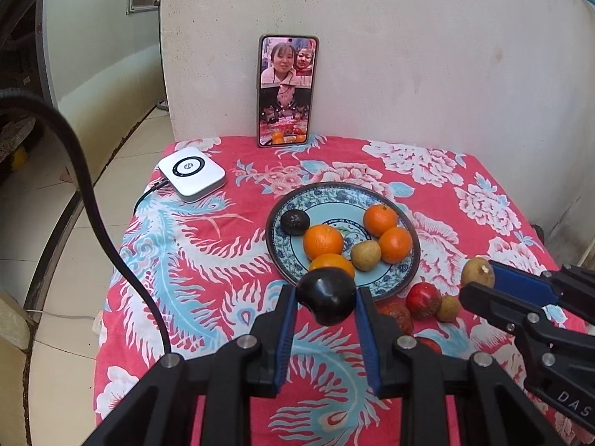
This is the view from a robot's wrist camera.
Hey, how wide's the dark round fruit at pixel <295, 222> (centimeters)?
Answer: approx. 2.8 centimeters
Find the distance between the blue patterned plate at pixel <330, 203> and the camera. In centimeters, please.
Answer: approx. 28.0 centimeters
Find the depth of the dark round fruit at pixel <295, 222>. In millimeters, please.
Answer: approx. 231 millimeters
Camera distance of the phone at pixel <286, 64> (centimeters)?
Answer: approx. 27.3 centimeters
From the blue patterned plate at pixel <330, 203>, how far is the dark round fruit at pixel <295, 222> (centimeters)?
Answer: approx. 6.3 centimeters
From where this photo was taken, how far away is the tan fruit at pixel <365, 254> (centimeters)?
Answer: approx. 21.3 centimeters
